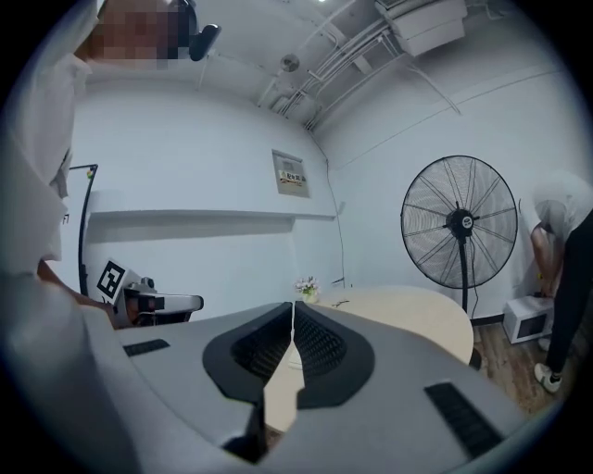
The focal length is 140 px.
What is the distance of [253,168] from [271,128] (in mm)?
793

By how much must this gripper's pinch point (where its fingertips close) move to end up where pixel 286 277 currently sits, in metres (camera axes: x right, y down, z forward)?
(-0.096, 0.365, 1.251)

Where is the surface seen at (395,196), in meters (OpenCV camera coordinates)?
(1.090, -0.430, 1.346)

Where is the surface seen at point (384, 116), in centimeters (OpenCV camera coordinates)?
(108.1, -147.0, 124.3)

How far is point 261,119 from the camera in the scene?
1439mm

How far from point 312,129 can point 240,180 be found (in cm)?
187.5

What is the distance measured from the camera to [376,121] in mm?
1339

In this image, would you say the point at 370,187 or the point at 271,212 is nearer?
the point at 271,212

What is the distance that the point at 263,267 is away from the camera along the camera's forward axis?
122.9 centimetres

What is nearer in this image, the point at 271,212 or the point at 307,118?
the point at 271,212

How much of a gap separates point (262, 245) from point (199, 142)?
1087mm

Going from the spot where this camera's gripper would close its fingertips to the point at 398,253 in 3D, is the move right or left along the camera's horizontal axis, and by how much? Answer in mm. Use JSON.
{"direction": "right", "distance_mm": 1141}

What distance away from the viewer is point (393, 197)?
1364 mm

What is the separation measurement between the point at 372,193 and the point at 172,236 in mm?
2021

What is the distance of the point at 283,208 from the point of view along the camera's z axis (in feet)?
4.33

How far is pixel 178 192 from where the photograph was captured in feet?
2.53

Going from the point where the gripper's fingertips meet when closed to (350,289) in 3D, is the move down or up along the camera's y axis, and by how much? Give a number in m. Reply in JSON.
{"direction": "down", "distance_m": 0.364}

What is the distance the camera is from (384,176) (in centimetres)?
141.3

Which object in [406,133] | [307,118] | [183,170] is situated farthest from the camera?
[307,118]

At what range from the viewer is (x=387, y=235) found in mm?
1450

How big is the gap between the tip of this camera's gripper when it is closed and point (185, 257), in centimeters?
109.2

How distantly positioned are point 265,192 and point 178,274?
96.8cm

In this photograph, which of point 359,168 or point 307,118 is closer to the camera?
point 359,168

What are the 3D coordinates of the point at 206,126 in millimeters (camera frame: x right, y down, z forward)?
(-850, -1020, 975)

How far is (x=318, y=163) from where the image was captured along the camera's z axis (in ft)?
6.35

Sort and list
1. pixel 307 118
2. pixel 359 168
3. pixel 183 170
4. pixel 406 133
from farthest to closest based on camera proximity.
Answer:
1. pixel 307 118
2. pixel 359 168
3. pixel 406 133
4. pixel 183 170

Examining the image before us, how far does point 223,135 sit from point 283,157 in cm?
71.1
